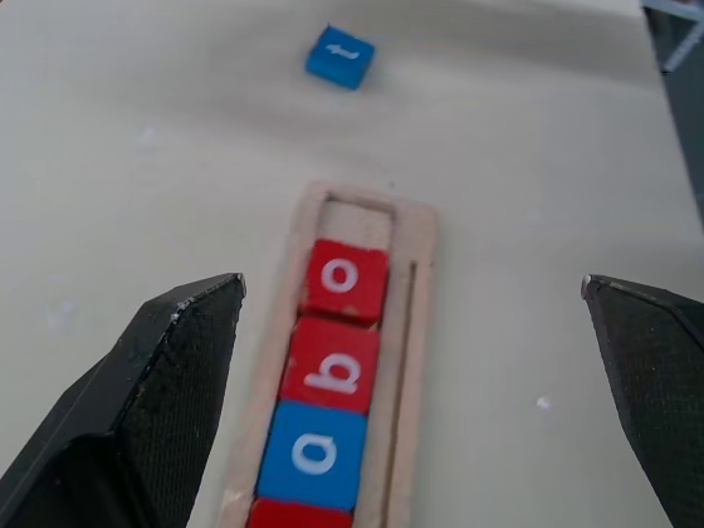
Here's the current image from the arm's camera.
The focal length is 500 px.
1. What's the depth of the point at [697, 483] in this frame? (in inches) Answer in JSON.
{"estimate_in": 2.6}
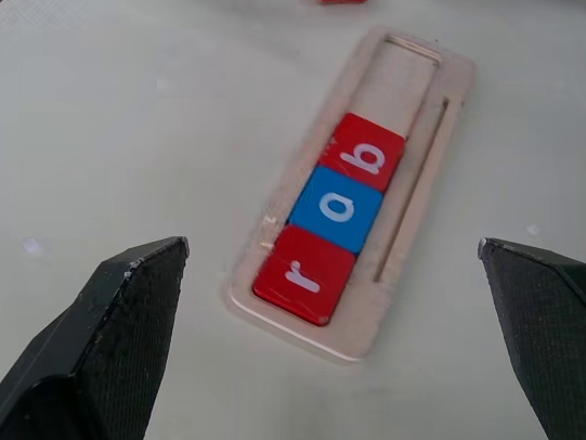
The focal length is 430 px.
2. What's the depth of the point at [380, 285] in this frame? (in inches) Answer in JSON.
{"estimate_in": 6.5}
